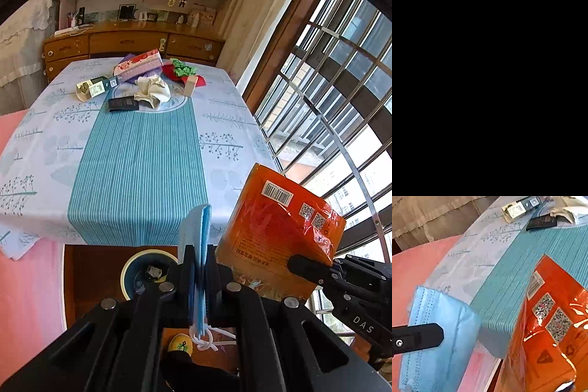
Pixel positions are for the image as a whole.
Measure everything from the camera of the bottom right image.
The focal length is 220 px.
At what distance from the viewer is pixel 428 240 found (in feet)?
6.33

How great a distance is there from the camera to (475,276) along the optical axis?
18.52 inches

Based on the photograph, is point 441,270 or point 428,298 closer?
point 428,298

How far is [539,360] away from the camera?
3.63 inches

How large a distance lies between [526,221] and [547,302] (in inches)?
18.57

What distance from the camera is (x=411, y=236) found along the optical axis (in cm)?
212.3

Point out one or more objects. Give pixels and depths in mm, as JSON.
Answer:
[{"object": "orange snack wrapper", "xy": [562, 339], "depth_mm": 90}]

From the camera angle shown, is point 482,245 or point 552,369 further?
point 482,245

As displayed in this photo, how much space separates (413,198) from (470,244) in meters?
1.55

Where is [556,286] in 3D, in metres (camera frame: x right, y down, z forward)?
(0.035, -0.005, 0.112)

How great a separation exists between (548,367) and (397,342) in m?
0.10

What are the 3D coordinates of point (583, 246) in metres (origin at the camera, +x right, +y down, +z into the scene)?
(0.162, -0.090, 0.363)

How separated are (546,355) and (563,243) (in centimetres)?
35.0

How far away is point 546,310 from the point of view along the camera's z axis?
10.8cm

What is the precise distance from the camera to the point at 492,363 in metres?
0.73

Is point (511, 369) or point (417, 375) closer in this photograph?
point (511, 369)

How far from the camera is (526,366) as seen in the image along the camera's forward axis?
0.314ft

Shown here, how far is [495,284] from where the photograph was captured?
41.5 cm
